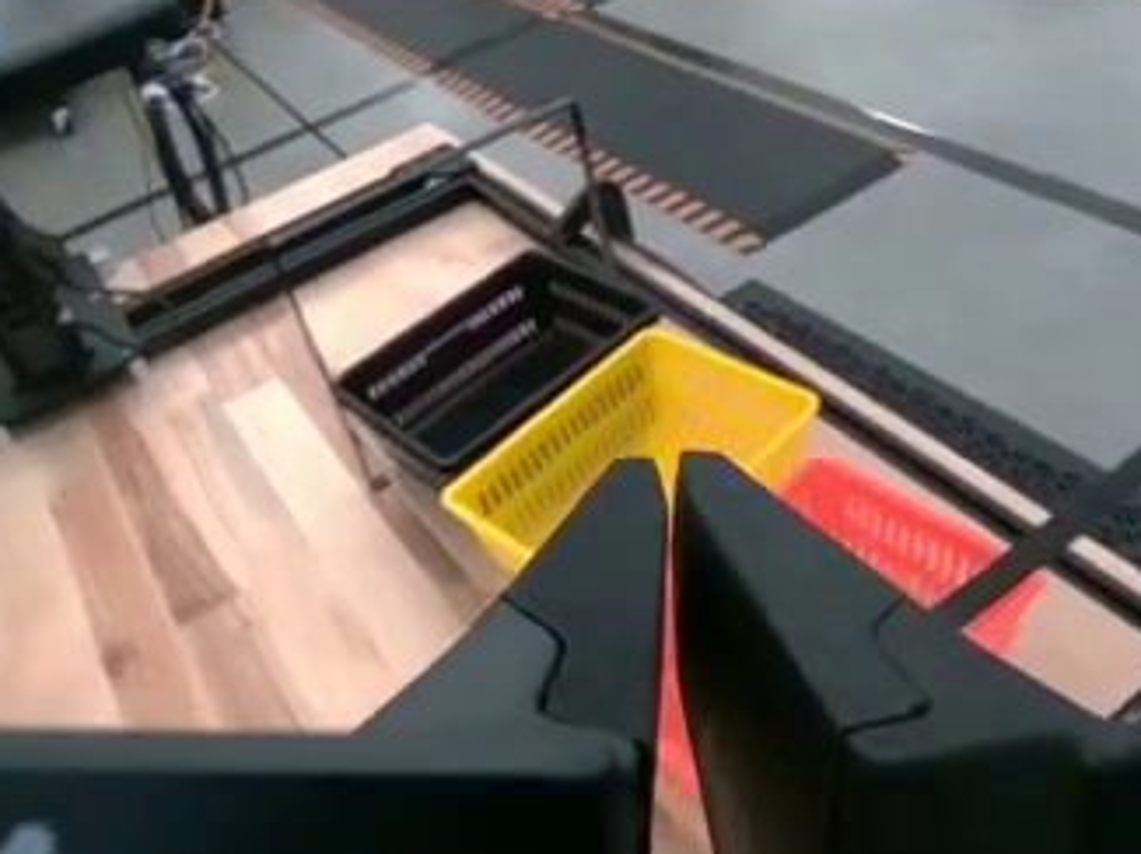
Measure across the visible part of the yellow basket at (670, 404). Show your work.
Real size ≈ 17.2 cm
Edges: (446, 494), (789, 382)
Apparent size = √((789 - 446)² + (494 - 382)²) = 361 px
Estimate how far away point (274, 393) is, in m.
0.813
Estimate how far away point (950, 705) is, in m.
0.060
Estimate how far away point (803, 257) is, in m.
2.339
